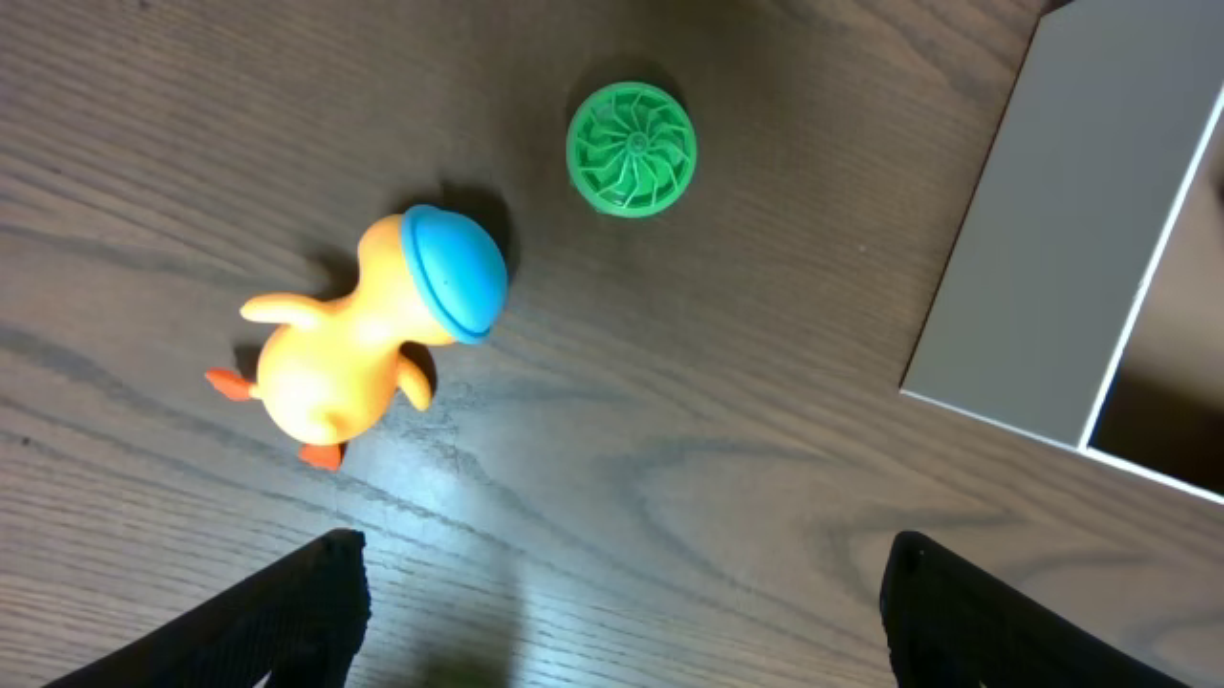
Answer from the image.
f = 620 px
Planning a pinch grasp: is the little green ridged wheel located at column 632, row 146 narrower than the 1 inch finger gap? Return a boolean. false
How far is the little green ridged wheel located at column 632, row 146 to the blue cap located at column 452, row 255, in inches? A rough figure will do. roughly 3 inches
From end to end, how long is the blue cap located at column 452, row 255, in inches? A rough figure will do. roughly 2 inches
